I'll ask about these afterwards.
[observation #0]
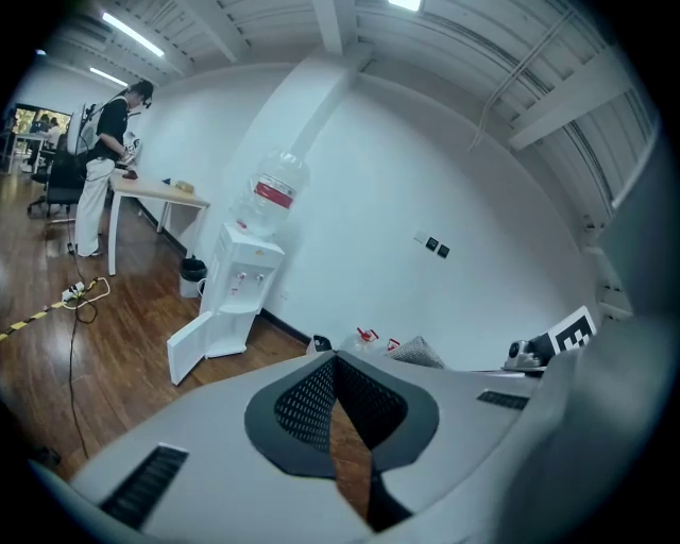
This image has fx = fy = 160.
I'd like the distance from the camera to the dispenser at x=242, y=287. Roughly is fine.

78 cm

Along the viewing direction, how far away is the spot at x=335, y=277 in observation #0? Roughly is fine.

134 cm

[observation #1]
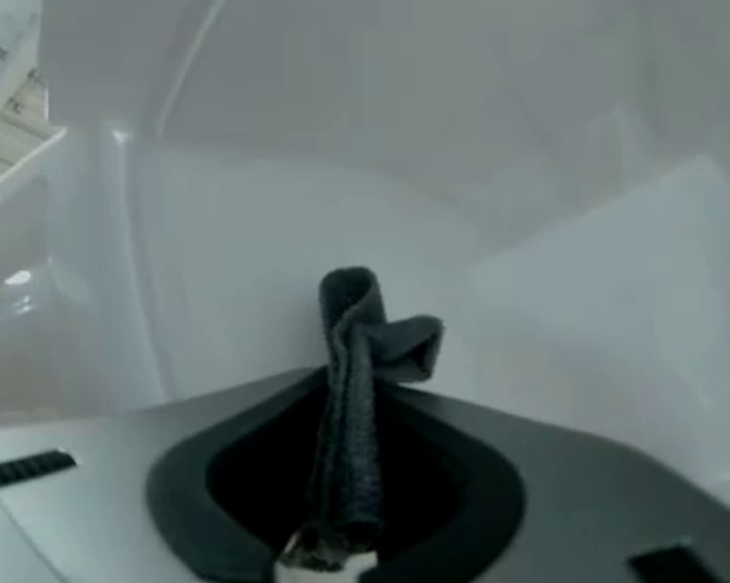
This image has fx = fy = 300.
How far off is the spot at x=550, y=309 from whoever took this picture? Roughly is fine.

17 cm

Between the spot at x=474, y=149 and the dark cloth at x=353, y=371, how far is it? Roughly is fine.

15 cm

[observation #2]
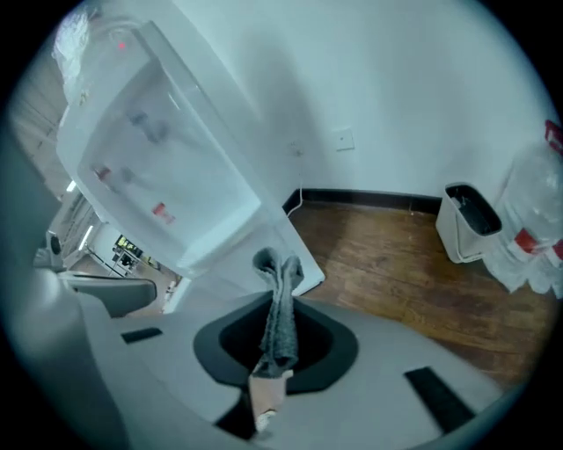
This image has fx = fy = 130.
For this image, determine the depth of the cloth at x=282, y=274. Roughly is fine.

11 cm

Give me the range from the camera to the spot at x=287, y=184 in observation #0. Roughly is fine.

69 cm

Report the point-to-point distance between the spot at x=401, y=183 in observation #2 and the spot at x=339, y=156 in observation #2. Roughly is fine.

31 cm

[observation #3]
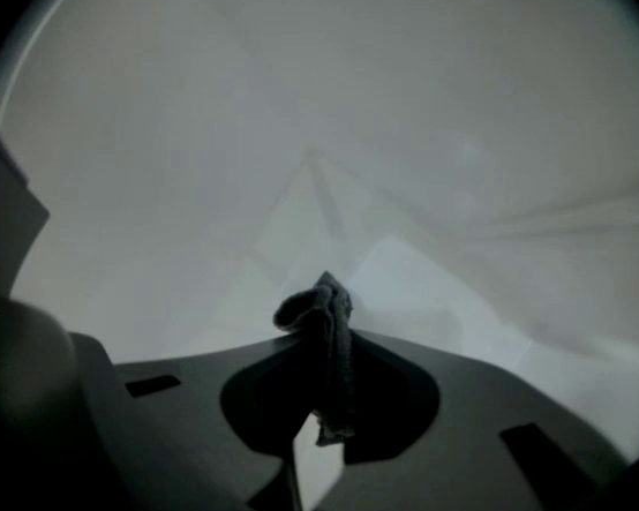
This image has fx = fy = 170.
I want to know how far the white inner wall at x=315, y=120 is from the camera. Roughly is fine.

14 cm

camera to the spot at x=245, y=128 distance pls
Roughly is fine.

15 cm

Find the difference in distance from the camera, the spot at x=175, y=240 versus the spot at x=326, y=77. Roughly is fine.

4 cm

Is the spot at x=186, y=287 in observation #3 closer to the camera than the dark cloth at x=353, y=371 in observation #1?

no

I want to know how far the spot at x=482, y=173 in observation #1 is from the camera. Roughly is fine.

17 cm

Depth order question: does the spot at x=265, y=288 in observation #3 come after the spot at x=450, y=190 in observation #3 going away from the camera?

yes

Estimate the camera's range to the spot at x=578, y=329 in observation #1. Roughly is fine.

16 cm

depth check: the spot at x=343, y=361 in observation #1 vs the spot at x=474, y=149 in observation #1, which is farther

the spot at x=474, y=149 in observation #1

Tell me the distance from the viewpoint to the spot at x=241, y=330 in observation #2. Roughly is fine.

6 cm

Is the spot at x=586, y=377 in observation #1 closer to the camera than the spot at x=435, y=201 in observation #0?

yes

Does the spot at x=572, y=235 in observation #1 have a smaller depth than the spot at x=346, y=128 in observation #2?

yes

